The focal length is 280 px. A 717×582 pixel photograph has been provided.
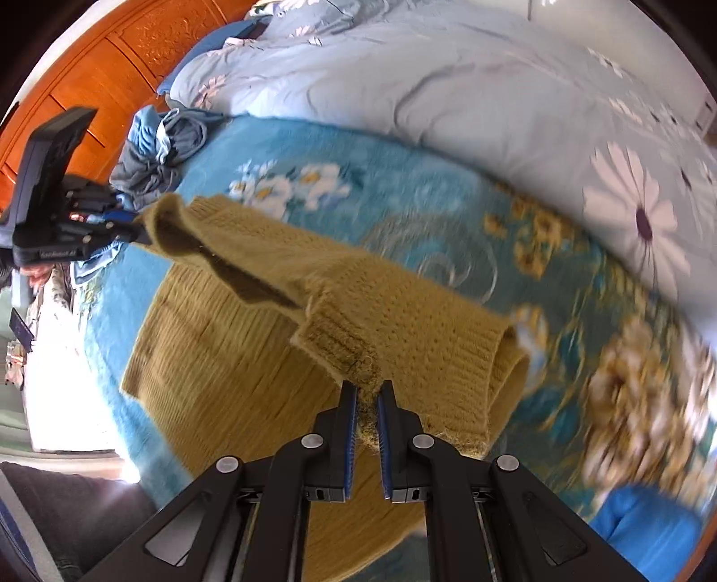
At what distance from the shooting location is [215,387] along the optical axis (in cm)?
25.8

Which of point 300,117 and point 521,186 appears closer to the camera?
point 521,186

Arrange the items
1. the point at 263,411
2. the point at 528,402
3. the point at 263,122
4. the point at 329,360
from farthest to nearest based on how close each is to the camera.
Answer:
the point at 263,122 > the point at 263,411 > the point at 528,402 > the point at 329,360

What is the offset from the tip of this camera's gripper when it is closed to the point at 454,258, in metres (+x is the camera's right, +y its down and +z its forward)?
(0.087, -0.088, 0.120)

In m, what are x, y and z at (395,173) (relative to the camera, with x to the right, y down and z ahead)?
(0.038, -0.164, 0.293)

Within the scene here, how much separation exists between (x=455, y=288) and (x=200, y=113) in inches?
25.62

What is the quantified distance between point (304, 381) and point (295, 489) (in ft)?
0.62

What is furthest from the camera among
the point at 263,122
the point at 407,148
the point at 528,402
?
the point at 263,122

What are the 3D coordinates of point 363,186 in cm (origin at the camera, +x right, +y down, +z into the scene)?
(0.1, -14.5, 29.6)

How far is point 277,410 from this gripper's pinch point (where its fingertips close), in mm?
147

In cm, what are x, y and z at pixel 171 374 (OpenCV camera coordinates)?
(-23.7, 7.7, 27.6)

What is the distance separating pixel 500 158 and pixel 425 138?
0.09 meters

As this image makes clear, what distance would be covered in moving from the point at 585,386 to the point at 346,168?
35.8cm

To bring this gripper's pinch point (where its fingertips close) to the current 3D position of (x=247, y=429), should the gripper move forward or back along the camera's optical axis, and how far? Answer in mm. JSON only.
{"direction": "forward", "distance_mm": 110}

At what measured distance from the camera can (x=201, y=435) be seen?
0.812 ft

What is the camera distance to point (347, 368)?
118 mm

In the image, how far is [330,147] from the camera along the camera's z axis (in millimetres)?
329

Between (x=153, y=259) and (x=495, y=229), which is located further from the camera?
(x=153, y=259)

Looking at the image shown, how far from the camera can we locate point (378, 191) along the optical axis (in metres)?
0.29

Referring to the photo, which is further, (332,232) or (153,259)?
(153,259)

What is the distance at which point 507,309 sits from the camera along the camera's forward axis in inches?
8.88

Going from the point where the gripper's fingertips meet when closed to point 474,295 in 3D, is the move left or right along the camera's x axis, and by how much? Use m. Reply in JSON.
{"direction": "right", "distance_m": 0.101}

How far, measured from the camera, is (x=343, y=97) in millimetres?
291

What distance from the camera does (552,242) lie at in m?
0.23

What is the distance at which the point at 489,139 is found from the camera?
22.6 cm

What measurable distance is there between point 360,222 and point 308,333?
0.635ft

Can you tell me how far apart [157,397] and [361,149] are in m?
0.42
